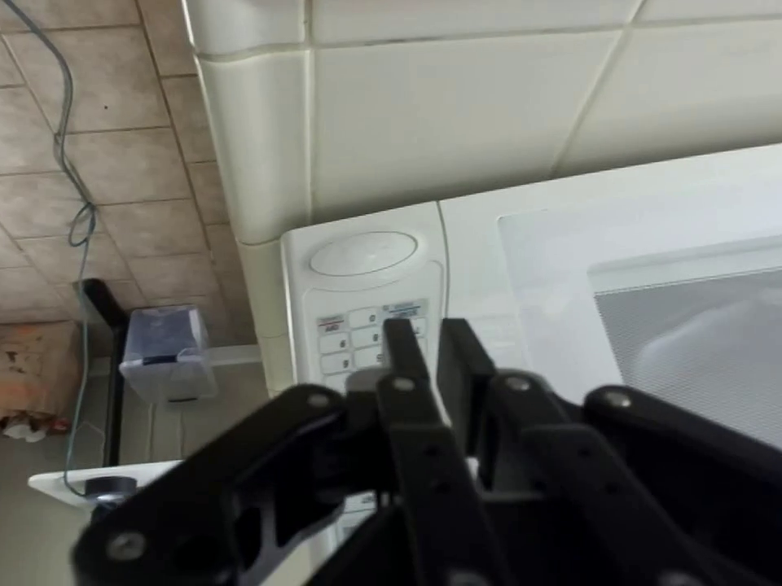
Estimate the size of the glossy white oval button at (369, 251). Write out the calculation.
True size ≈ 6.3 cm
Edges: (310, 264), (416, 242)
Size in the image = √((416 − 310)² + (264 − 242)²) = 108 px
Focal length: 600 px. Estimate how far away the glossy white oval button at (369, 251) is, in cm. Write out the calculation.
Depth = focal length × true size ÷ size in the image = 600 × 6.3 ÷ 108 = 35.0 cm
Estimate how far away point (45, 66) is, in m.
1.363
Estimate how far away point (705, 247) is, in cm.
32.3
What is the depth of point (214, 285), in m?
2.255
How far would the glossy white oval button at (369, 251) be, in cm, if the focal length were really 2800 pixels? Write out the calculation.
Depth = focal length × true size ÷ size in the image = 2800 × 6.3 ÷ 108 = 163.3 cm
